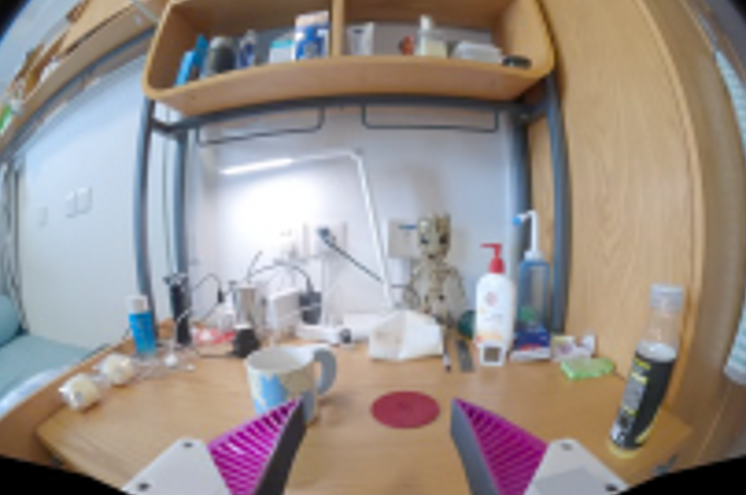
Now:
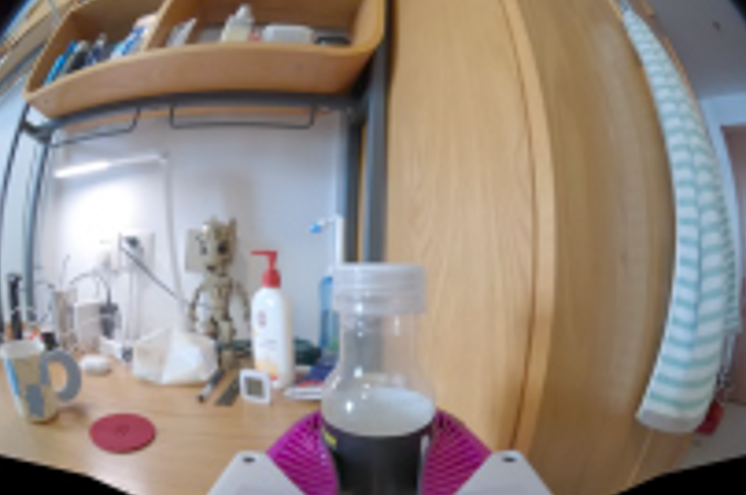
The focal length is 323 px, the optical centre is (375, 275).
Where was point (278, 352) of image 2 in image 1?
[505, 325]
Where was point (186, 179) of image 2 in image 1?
[374, 173]
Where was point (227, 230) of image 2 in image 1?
[444, 224]
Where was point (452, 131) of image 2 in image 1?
[636, 167]
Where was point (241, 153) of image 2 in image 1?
[425, 149]
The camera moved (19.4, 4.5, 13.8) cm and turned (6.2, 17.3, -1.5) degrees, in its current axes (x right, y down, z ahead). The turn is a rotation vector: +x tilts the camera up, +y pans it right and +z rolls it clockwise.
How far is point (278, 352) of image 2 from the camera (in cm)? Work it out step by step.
Match in image 1: (505, 325)
Lens distortion: too large to triangulate
Depth ≈ 43.2 cm
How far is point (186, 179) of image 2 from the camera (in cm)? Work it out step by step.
Match in image 1: (374, 173)
Lens distortion: too large to triangulate
Depth ≈ 60.0 cm
